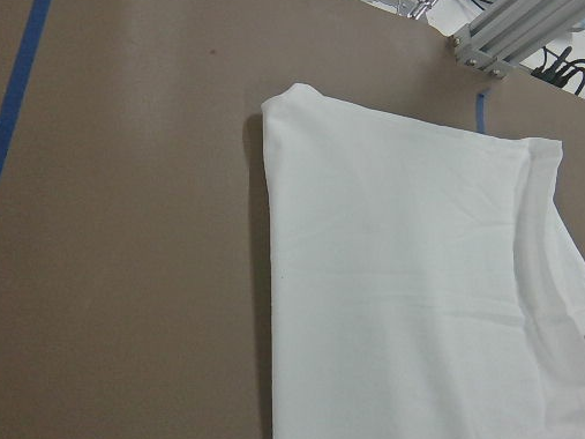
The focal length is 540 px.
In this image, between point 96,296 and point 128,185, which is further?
point 128,185

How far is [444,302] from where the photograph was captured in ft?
1.43

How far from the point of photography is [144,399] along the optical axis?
1.024 feet

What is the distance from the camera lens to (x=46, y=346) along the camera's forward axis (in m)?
0.30

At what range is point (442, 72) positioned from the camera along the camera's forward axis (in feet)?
1.74

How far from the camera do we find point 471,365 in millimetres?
426

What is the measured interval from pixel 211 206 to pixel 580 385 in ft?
1.19

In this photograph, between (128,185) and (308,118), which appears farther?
(308,118)

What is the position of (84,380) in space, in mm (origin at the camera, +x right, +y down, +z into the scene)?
(-115, 89, 301)

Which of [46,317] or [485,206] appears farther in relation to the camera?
[485,206]

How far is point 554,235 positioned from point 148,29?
41.7 cm

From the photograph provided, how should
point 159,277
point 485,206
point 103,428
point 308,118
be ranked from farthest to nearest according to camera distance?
point 485,206, point 308,118, point 159,277, point 103,428

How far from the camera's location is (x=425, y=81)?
20.22 inches

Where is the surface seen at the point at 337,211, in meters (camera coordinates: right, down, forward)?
(0.035, -0.006, 0.416)

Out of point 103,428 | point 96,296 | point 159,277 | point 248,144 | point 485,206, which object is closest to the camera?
point 103,428

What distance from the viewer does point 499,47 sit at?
52.1 cm

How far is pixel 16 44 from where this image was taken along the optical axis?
1.130 ft

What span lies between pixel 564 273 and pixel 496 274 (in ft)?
0.31

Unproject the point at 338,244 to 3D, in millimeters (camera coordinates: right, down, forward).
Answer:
(35, 19, 407)

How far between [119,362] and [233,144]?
17.0 cm

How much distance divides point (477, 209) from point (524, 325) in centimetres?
10.8

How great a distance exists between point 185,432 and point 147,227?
0.13 meters

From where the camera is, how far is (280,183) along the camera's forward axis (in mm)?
401
